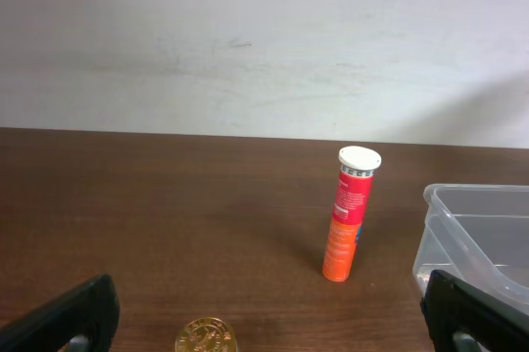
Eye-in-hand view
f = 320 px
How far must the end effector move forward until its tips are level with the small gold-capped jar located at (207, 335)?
Projected onto the approach axis, the distance from the fingertips to the small gold-capped jar located at (207, 335) comes to 10.3cm.

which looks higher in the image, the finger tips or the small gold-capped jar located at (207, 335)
In the image, the finger tips appear higher than the small gold-capped jar located at (207, 335).

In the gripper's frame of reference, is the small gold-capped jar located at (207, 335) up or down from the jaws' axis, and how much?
Viewed through the wrist-mounted camera, the small gold-capped jar located at (207, 335) is displaced vertically from the gripper's boresight by 15.8cm down.

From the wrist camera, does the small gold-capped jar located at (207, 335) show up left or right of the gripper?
With respect to the fingers, the small gold-capped jar located at (207, 335) is located on the left.

